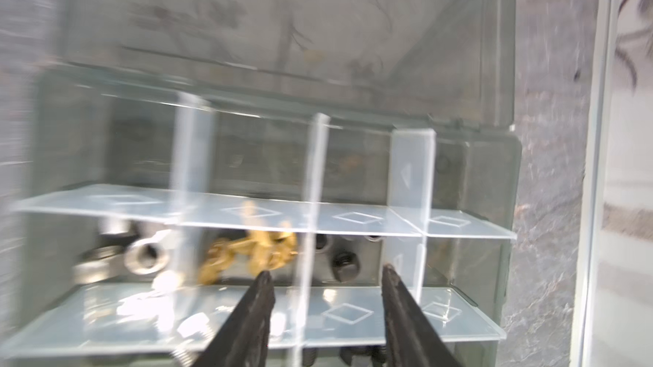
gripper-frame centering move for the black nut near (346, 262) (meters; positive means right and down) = [+0.016, +0.078]
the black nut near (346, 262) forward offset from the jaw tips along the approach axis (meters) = 0.078
